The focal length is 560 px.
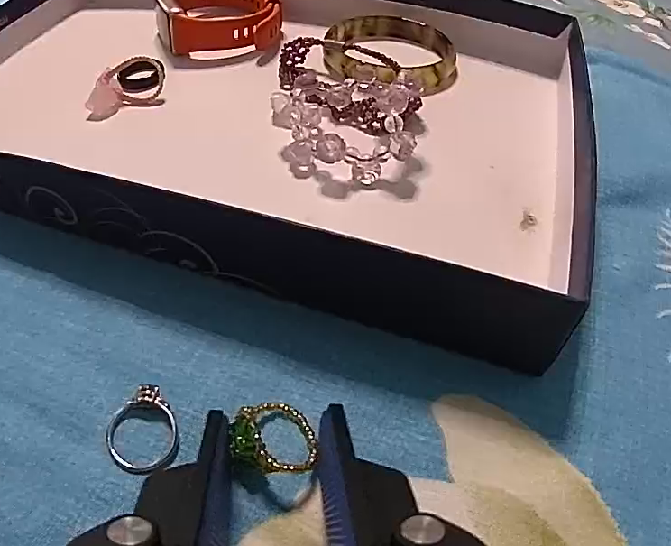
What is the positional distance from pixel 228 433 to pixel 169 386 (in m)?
0.029

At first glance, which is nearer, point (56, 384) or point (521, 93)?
point (56, 384)

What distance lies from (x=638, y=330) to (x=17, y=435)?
179mm

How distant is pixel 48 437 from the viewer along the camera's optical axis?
0.123m

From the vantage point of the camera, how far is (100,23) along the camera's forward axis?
28.3 centimetres

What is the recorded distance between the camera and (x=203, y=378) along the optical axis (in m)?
0.137

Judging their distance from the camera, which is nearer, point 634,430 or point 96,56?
point 634,430

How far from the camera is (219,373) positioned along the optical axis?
138mm

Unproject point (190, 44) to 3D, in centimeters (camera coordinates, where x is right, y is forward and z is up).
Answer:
(-6.5, 23.8, 10.8)

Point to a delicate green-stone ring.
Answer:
[272,442]

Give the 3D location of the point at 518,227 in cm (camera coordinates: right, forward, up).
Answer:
(6.0, 17.6, 1.5)

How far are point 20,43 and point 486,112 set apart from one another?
10.12 inches

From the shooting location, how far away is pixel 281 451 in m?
0.125

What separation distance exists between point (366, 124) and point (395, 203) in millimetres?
42

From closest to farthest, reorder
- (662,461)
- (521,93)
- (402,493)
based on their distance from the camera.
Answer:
(402,493), (662,461), (521,93)

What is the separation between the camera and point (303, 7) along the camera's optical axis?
27.0 centimetres

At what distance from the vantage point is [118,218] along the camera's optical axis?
0.151 metres

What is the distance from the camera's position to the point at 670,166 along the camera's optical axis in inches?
7.98
